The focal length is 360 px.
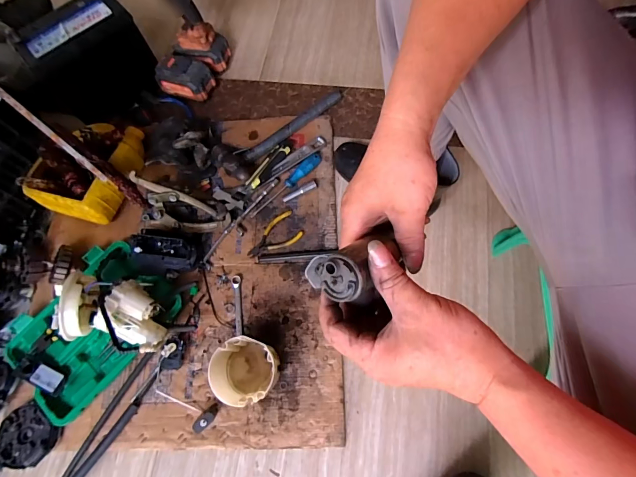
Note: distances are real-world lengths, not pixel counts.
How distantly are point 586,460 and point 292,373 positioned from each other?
521 millimetres

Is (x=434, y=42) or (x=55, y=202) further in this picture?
(x=55, y=202)

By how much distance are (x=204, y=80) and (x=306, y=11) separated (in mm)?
381

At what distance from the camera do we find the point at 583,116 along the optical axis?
13.06 inches

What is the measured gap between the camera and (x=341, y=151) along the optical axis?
0.778 meters

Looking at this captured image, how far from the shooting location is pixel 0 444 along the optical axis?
648mm

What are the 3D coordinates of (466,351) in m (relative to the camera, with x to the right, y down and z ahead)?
(0.094, 0.071, 0.228)

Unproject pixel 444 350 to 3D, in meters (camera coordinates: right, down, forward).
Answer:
(0.081, 0.071, 0.231)

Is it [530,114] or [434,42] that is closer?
[434,42]

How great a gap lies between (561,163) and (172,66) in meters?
0.842

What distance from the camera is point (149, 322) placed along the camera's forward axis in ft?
2.074

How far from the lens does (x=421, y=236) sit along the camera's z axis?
0.961 feet

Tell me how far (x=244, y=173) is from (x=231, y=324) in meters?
0.311

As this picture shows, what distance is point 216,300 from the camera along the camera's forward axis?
720mm

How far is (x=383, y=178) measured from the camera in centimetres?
27.7

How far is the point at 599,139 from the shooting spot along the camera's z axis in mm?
324

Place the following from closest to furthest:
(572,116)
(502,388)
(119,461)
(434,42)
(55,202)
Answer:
1. (502,388)
2. (434,42)
3. (572,116)
4. (119,461)
5. (55,202)

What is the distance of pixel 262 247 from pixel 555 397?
59.1cm

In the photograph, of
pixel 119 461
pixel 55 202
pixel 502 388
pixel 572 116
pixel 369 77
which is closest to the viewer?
pixel 502 388

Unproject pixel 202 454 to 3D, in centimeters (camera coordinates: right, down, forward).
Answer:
(-20.5, 38.2, 64.1)

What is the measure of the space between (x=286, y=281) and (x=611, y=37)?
580mm

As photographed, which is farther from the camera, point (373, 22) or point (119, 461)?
point (373, 22)

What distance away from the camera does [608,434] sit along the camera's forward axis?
20.6 centimetres
